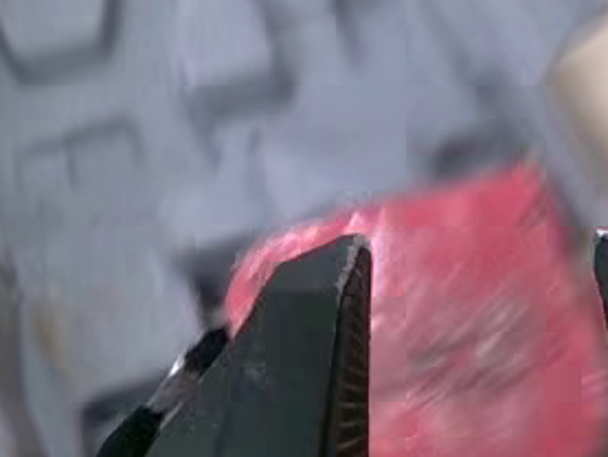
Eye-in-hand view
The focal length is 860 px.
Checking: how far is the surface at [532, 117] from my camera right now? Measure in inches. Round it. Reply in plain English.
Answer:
The photo places the surface at [532, 117] at a depth of 6 inches.
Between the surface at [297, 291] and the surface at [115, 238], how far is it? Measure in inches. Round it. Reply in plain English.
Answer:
Measured point to point, the surface at [115, 238] and the surface at [297, 291] are 4 inches apart.
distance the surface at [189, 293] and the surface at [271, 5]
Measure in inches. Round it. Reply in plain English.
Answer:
The surface at [271, 5] lies at a distance from the surface at [189, 293] of about 3 inches.
